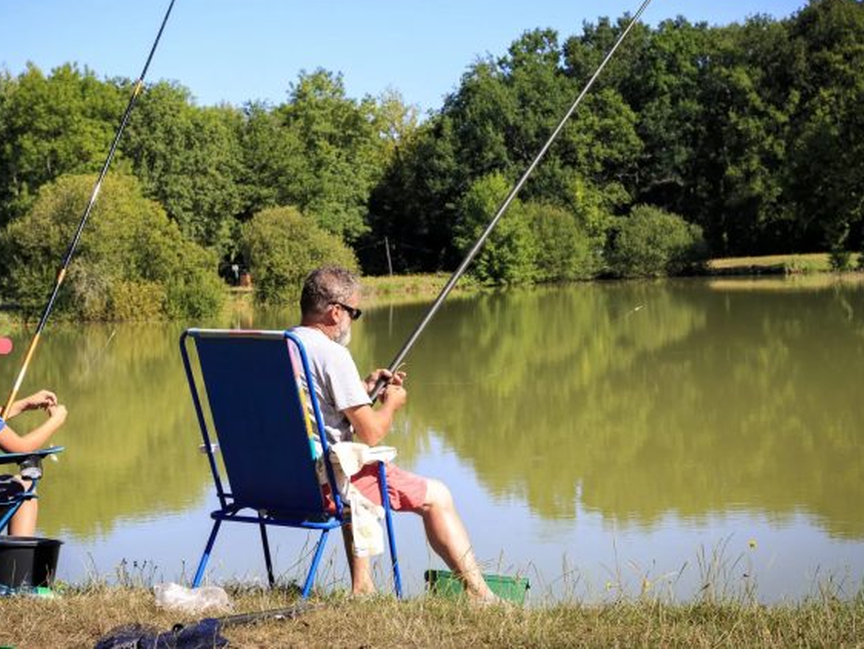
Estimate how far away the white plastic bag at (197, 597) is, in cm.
353.5
